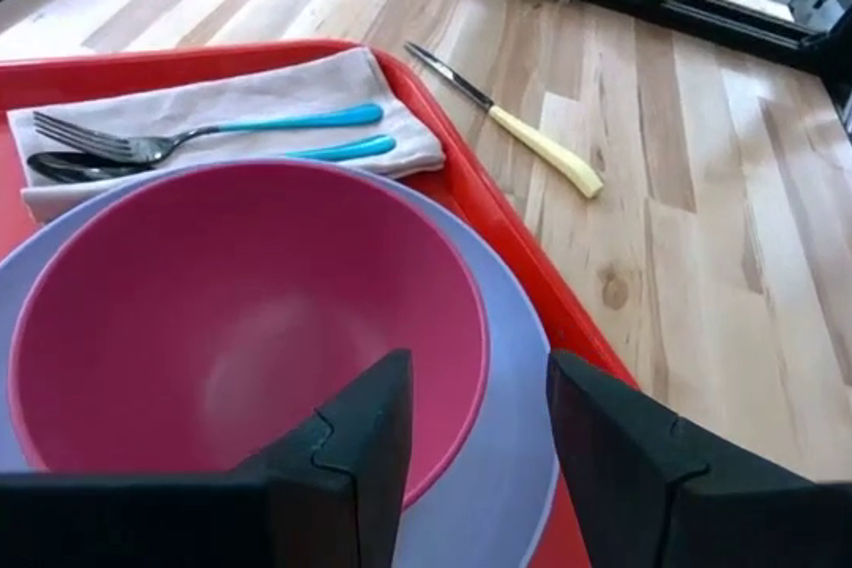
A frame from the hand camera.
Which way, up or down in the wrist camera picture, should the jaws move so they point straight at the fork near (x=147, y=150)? up
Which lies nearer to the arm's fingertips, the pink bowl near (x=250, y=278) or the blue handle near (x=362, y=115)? the pink bowl
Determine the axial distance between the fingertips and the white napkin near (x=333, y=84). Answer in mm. 309 millimetres
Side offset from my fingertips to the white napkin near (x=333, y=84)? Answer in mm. left 90 millimetres
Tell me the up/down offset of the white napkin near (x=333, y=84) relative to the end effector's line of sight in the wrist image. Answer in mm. up 69 millimetres
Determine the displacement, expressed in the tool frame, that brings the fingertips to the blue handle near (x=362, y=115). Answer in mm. left 66 millimetres; up 47 millimetres; forward 286 millimetres
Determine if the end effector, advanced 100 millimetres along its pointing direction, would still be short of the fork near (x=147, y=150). yes
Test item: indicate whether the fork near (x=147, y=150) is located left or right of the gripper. left
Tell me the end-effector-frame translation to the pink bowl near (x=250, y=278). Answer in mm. left 98 millimetres; down 20 millimetres; forward 125 millimetres
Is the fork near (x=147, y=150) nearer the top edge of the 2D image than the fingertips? yes
